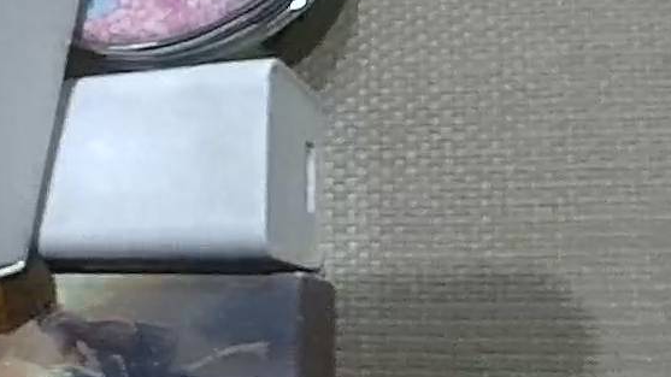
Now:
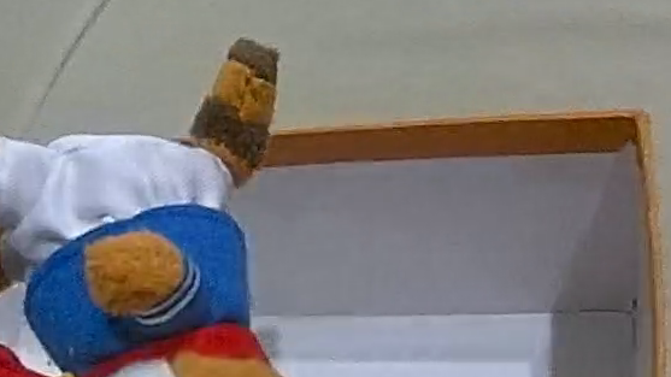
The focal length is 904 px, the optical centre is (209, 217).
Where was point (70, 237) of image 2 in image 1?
moved
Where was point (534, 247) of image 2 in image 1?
out of view
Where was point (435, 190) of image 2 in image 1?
out of view
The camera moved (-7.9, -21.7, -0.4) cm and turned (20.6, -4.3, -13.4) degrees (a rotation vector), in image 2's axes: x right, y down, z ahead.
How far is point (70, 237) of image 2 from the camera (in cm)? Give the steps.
Match in image 1: it moved, so can't triangulate
Depth by eye ≈ 13.8 cm
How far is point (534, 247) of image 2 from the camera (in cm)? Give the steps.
Match in image 1: out of view, so can't triangulate
Depth by eye ≈ 30.9 cm
